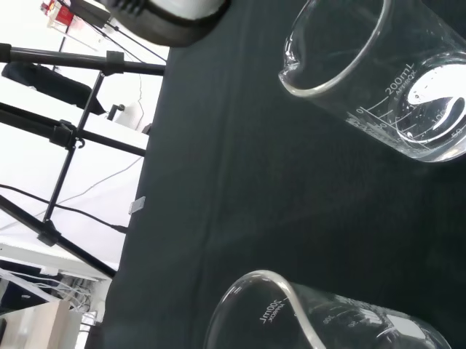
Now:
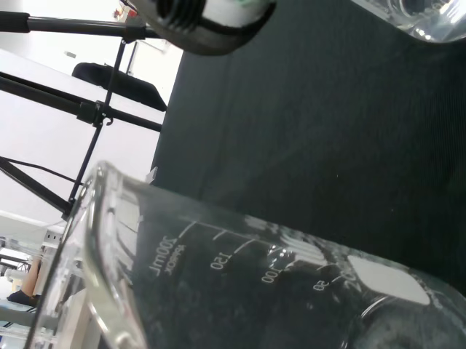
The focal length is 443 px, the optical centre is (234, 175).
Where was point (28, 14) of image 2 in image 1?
[10, 46]
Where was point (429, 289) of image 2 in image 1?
[423, 329]
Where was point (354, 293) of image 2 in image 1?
[396, 337]
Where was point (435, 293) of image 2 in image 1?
[426, 331]
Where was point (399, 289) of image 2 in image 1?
[412, 331]
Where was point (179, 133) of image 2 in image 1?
[170, 170]
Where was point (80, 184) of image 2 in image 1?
[55, 205]
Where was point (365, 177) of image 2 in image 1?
[366, 247]
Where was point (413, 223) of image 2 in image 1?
[403, 283]
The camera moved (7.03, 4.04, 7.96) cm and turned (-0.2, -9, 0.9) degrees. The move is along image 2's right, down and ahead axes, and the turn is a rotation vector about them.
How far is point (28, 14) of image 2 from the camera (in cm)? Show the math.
Same point in image 1: (10, 46)
Lens distortion: small
With the camera's turn undone = (10, 46) rotated by (0.2, 9, -0.9) degrees = (90, 55)
Disparity in x = 90 - 28 = 62 px
Pixels from centre = 90 - 234 = -144 px
Depth = (focal length * move right - pixels from centre * move ahead) / disparity = (443 * 7.03 - (-144) * 7.96) / 62 = (3114.29 - (-1146.24)) / 62 = 4260.53 / 62 = 68.7 cm
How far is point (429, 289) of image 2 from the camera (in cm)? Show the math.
Same point in image 1: (423, 329)
Lens distortion: small
With the camera's turn undone = (423, 329) rotated by (0.2, 9, -0.9) degrees = (514, 337)
Disparity in x = 514 - 429 = 85 px
Pixels from centre = 514 - 234 = 280 px
Depth = (focal length * move right - pixels from centre * move ahead) / disparity = (443 * 7.03 - 280 * 7.96) / 85 = (3114.29 - 2228.8) / 85 = 885.49 / 85 = 10.4 cm
